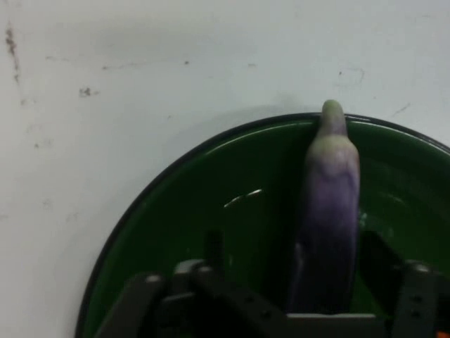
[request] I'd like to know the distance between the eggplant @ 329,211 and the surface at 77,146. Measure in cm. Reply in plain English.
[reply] approx 13.9 centimeters
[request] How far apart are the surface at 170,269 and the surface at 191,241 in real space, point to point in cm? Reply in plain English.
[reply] Just about 1.8 centimeters.
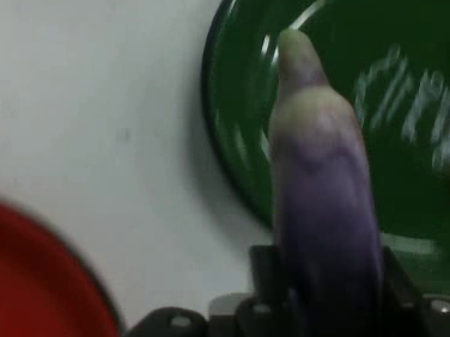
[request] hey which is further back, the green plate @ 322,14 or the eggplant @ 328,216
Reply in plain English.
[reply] The green plate, it's more distant.
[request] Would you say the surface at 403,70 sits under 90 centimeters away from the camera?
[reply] Yes
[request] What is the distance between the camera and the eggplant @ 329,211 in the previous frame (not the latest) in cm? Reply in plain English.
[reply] The depth is 18.2 centimeters.
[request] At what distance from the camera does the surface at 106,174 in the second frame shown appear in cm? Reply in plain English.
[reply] Somewhere near 37.4 centimeters.
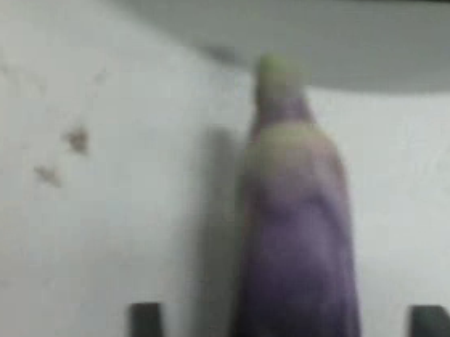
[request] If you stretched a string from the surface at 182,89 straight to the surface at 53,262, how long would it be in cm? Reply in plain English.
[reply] Roughly 5.3 centimeters in a straight line.
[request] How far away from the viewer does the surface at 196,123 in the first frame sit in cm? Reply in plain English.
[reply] Roughly 23.8 centimeters from the viewpoint.
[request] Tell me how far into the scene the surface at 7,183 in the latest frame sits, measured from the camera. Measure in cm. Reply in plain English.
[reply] Somewhere near 22.5 centimeters.
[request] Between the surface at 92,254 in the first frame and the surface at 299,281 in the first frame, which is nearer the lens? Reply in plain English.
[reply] That's the surface at 299,281 in the first frame.
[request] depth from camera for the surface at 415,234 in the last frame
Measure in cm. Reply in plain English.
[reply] Estimated at 23.0 centimeters.
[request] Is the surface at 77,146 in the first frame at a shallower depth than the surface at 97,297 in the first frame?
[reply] No
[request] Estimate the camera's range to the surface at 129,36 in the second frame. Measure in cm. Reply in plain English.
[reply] The surface at 129,36 in the second frame sits about 39.9 centimeters away.
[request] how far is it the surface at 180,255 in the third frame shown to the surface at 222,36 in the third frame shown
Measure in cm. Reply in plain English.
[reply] Somewhere around 5.8 centimeters.
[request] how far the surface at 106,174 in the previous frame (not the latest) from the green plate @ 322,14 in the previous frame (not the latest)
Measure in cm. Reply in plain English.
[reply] Straight line: 14.5 centimeters.
